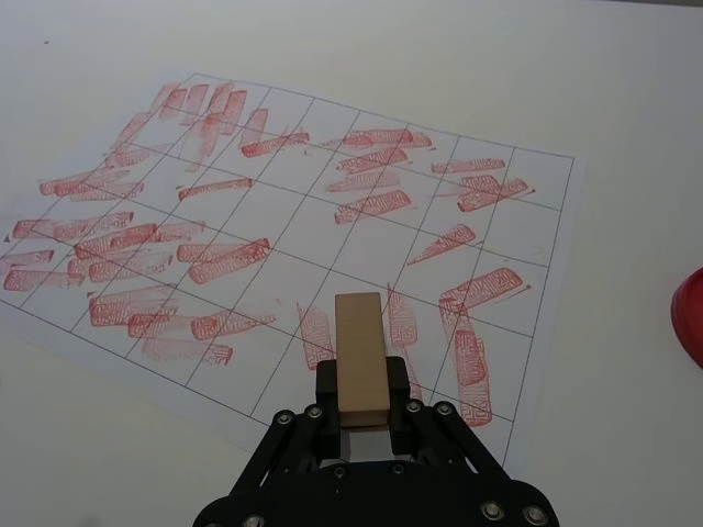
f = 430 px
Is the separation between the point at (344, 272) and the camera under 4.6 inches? no
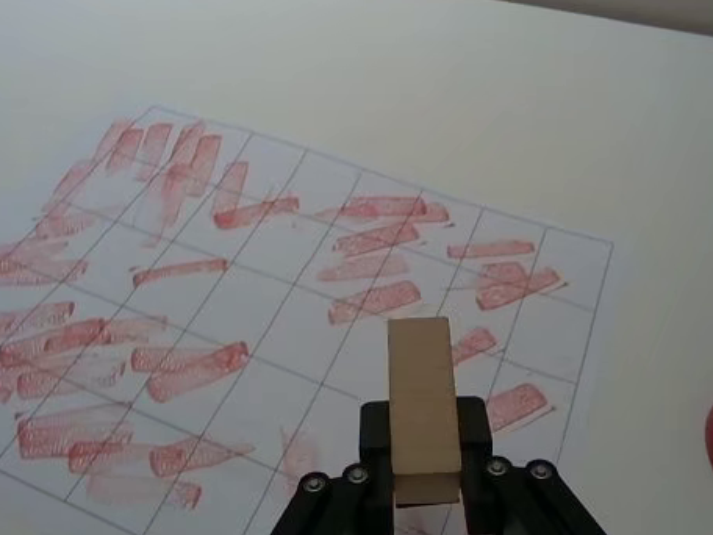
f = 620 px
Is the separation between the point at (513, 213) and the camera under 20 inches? yes
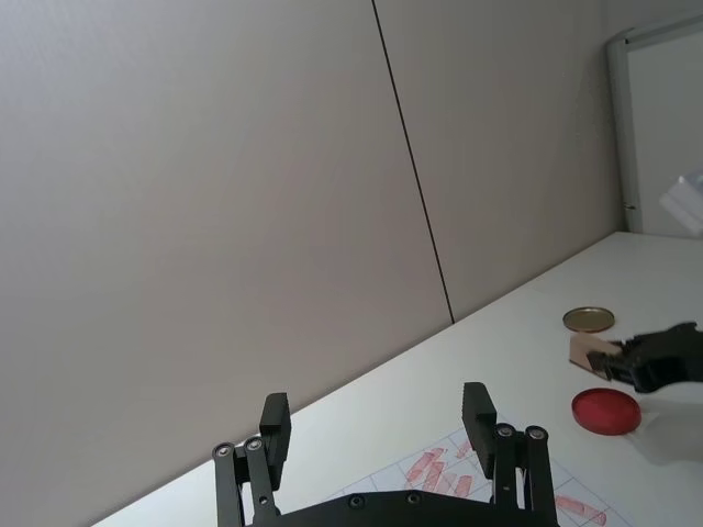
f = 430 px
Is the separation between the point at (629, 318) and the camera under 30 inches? yes
